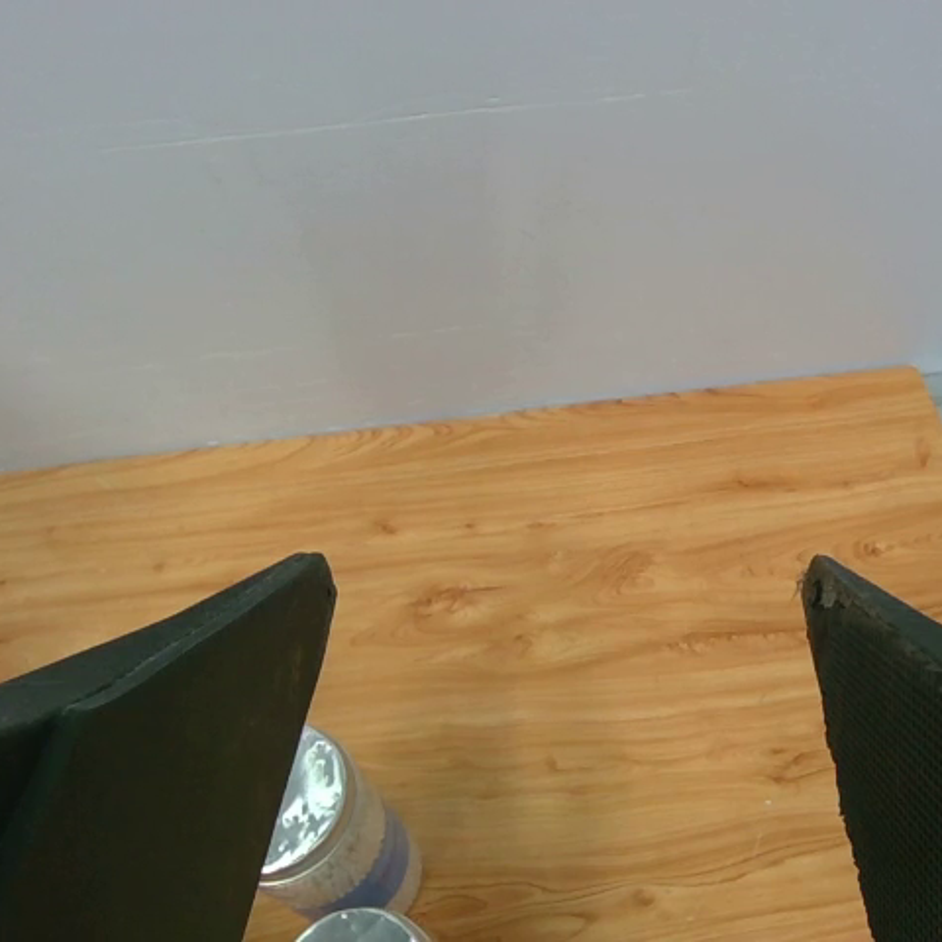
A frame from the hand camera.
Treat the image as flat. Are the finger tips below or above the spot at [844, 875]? Above.
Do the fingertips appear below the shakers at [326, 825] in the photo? No.
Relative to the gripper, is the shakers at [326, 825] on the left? Yes.
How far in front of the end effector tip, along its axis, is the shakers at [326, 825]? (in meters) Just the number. 0.017
